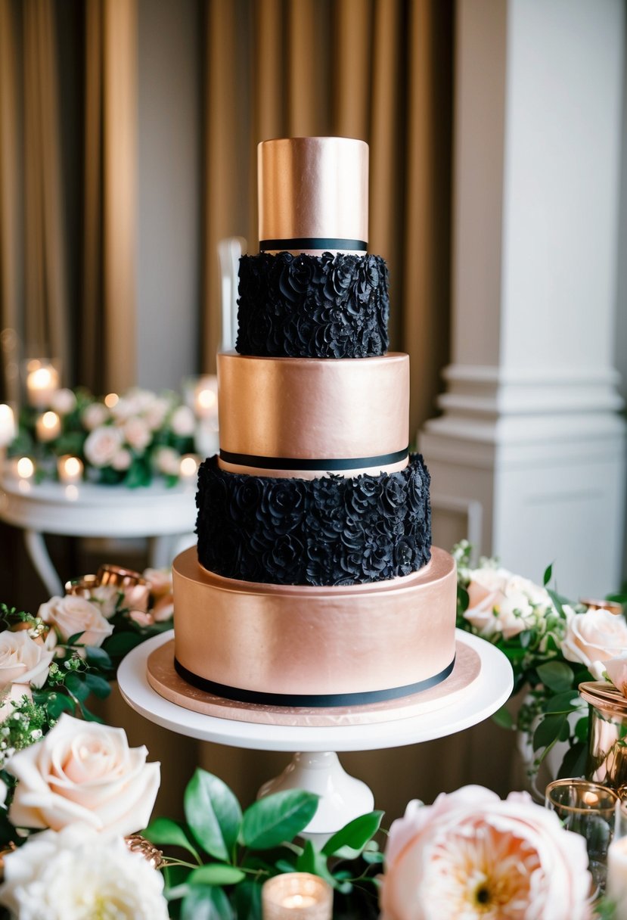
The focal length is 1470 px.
Let me know the depth of the white cake stand near (322, 738). Answer: Approximately 1.45 m.
Looking at this picture, how long is the glass votive holder near (587, 818)? Answer: Approximately 0.11 m.
Before I go further, how long is the rose gold bottom tier near (314, 635)? Answer: Approximately 0.29 m.
Length of the tiered wedding cake near (311, 469) (longest side)? Answer: Approximately 0.60 m.
Tell me how long the rose gold cake board near (310, 715) is, end to end. Answer: Approximately 0.32 m.
What's the overall length of the white cake stand near (322, 738)? Answer: Approximately 0.39 m.
